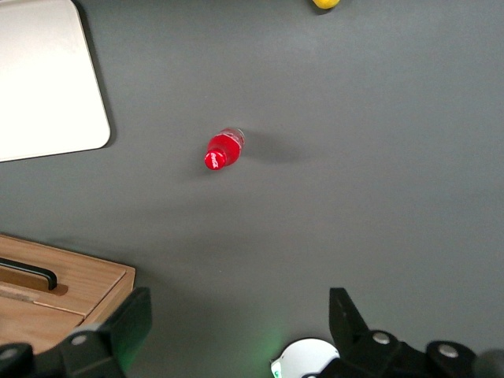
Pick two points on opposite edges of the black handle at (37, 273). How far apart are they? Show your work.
True span ≈ 10.6 cm
Edges: (5, 258), (56, 283)
Span in pixels = √((56 - 5)² + (283 - 258)²) = 57 px
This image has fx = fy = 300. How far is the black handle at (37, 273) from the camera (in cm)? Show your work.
Depth = focal length × true span / span in pixels = 300 × 10.6 / 57 = 55.8 cm
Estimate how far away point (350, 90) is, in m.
0.554
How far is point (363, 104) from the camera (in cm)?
56.0
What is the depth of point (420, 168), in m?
0.592
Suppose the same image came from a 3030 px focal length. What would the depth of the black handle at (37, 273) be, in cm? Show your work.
Depth = focal length × true span / span in pixels = 3030 × 10.6 / 57 = 563.5 cm
